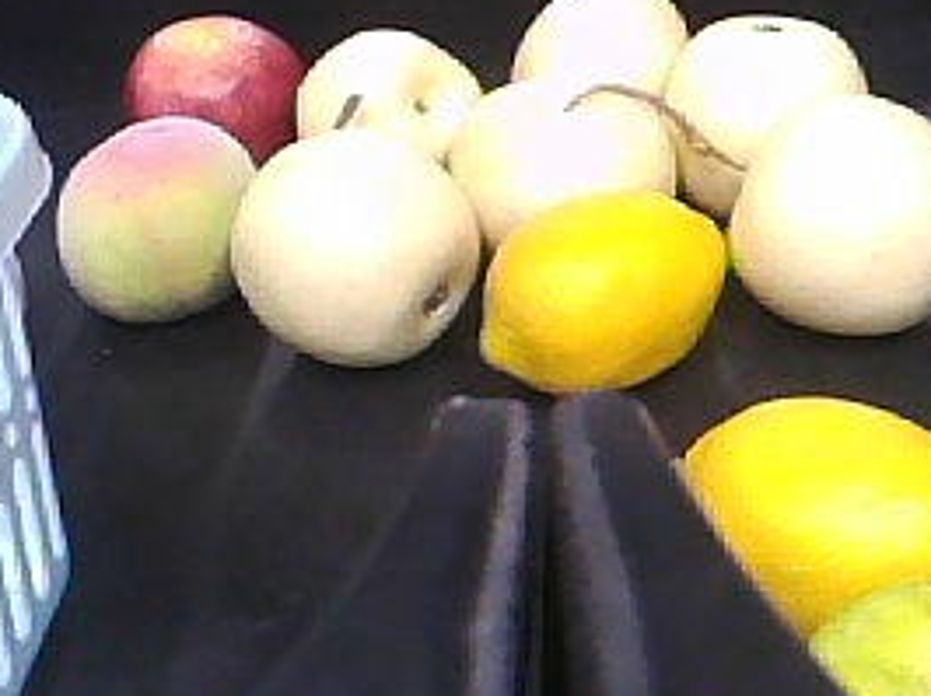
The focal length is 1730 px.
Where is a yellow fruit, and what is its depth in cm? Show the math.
Location: (600, 288)
Endpoints: (484, 293), (719, 293)
Apparent size = 719 − 484 = 235 px
Actual size ≈ 7.9 cm
Depth = focal length × actual size / apparent size = 1730 × 7.9 / 235 = 58.2 cm
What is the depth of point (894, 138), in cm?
57.6
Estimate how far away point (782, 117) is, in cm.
63.0
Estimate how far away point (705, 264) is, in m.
0.580
